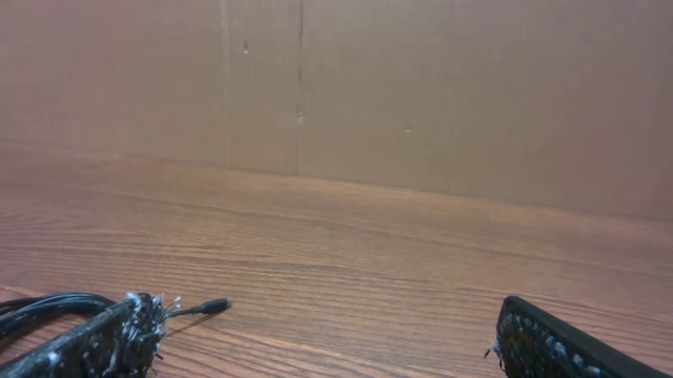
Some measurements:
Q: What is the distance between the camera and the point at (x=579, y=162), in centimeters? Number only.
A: 56.3
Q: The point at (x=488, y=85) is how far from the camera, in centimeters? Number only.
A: 54.2
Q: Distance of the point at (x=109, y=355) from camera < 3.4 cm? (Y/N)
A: N.
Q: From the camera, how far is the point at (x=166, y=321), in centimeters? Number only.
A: 32.3
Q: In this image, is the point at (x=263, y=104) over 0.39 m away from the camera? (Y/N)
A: Y.
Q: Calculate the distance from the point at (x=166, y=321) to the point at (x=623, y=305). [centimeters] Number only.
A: 48.9
